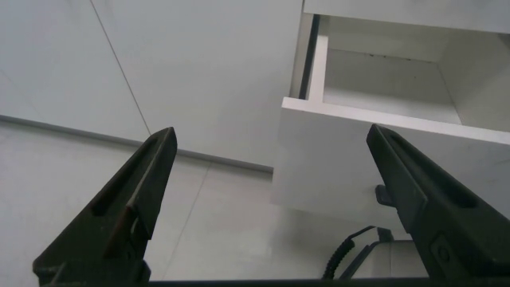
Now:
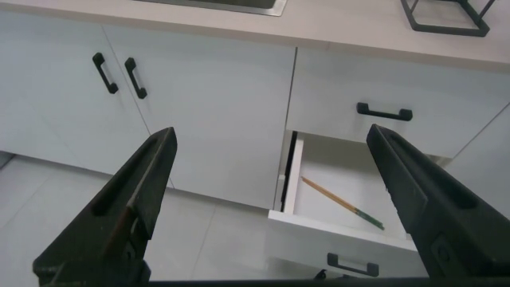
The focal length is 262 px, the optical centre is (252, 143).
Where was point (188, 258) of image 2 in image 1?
[170, 233]
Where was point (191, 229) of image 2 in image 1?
[176, 198]
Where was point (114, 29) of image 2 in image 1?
out of view
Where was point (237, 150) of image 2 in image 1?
[232, 64]
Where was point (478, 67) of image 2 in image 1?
out of view
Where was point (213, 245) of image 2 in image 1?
[204, 218]
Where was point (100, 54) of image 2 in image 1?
out of view
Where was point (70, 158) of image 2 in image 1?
[24, 106]
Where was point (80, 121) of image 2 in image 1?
[20, 36]
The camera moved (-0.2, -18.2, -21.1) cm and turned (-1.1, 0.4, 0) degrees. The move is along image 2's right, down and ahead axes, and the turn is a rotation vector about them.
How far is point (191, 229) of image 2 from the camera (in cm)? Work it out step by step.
Same point in image 1: (176, 198)
Lens distortion: small
With the camera's turn undone = (176, 198) rotated by (1.1, -0.4, 0) degrees = (174, 193)
Shift in y = 193 - 229 = -36 px
Pixels from centre = 193 - 143 = 50 px
Depth = (focal length · move down - pixels from centre · move ahead) / shift = (262 · (-18.2) - 50 · (-21.1)) / (-36) = (-4768.4 - (-1055)) / (-36) = -3713.4 / (-36) = 103.2 cm
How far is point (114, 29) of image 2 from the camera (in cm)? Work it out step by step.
Same point in image 1: out of view, so can't triangulate
Depth by eye ≈ 50.3 cm
